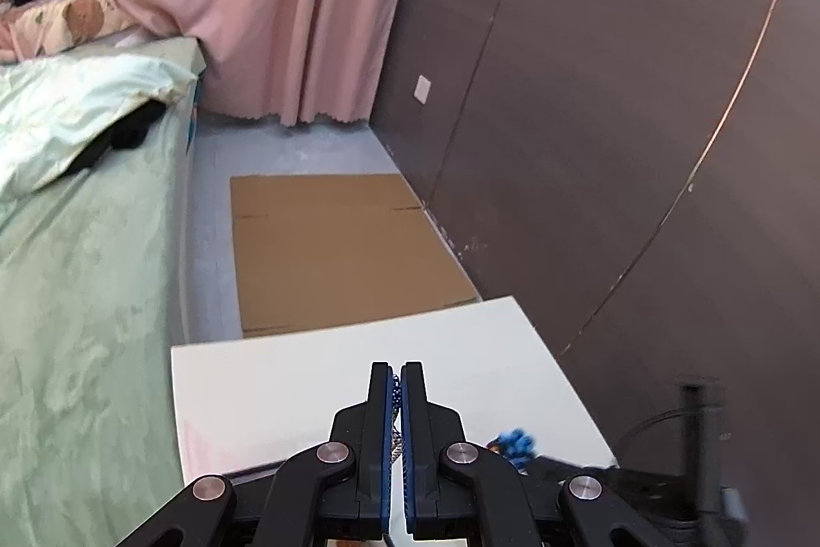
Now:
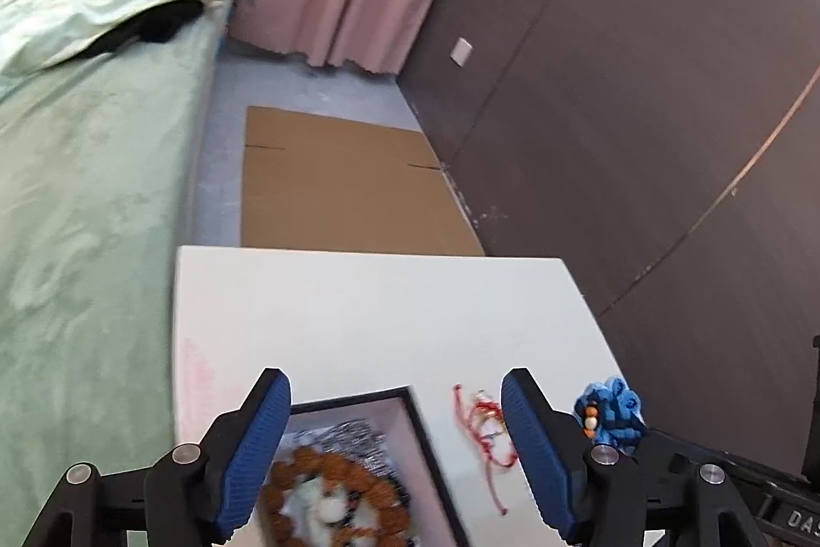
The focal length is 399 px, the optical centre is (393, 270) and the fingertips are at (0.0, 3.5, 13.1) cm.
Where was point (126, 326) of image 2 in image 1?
[139, 417]
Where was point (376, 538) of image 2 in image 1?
out of view
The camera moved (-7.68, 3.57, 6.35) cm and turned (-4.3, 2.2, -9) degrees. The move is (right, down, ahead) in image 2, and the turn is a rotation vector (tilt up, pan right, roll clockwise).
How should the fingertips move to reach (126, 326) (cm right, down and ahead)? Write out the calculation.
In image 1: (139, 417)
Lens distortion: too large to triangulate
Estimated depth: about 24.3 cm
Right of the camera: about -19.6 cm
Down from the camera: about 4.1 cm
Offset = (right, down, depth) - fingertips = (-19.6, 4.1, 24.3) - (0.0, 3.5, 13.1) = (-19.6, 0.6, 11.2) cm
If I closed now, would that point be between the fingertips? no
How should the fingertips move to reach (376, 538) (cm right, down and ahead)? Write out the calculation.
In image 1: out of view, so can't triangulate
Estimated depth: about 19.7 cm
Right of the camera: about -1.0 cm
Down from the camera: about 15.8 cm
Offset = (right, down, depth) - fingertips = (-1.0, 15.8, 19.7) - (0.0, 3.5, 13.1) = (-1.0, 12.3, 6.6) cm
If I closed now, would that point be between the fingertips? no
